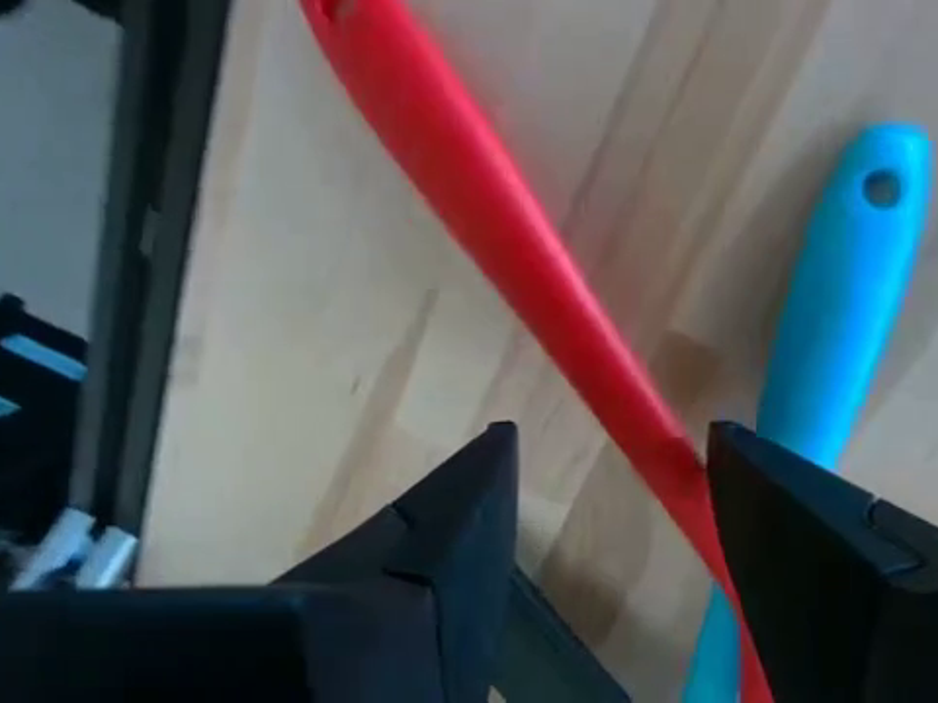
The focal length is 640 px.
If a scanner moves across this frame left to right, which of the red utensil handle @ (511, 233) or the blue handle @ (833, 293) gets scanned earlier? The red utensil handle
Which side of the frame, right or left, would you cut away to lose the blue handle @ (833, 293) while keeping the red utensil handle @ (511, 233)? Right
